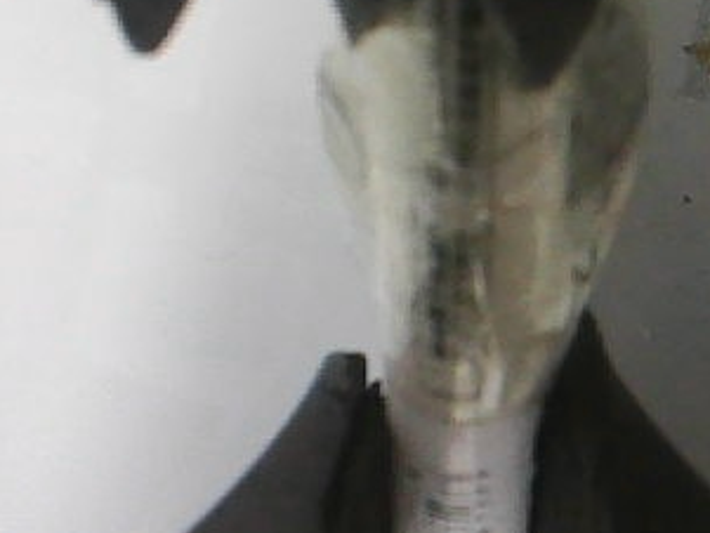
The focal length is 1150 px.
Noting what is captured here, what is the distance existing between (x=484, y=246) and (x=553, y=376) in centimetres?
2.0

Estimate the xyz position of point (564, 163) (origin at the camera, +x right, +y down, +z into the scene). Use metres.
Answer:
(0.017, -0.008, 0.091)

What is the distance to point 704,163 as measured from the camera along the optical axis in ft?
3.374

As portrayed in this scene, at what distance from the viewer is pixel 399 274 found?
0.096 m

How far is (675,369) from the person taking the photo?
1.029m

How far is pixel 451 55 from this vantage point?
0.262 ft

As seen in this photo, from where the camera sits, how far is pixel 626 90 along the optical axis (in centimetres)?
9.5

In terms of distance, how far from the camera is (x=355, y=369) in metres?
0.116

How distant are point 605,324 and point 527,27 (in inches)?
39.17

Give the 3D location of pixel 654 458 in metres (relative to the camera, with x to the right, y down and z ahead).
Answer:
(0.025, 0.016, 0.097)

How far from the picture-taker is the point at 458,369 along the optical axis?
0.099 metres

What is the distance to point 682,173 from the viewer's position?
1.033 metres

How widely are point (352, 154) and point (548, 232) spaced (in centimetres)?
1.7

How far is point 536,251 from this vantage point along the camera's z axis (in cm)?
9.4

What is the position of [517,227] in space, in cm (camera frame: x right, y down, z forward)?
(1.3, -0.3, 9.1)

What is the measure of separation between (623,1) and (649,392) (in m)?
0.986
